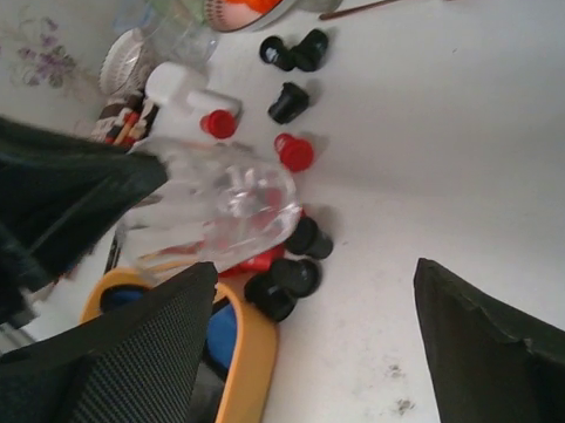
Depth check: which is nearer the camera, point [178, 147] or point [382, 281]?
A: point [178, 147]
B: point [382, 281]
A
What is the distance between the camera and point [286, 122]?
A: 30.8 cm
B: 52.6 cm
B
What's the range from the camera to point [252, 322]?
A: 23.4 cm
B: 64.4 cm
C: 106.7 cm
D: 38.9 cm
D
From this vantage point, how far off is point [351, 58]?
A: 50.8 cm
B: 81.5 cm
A
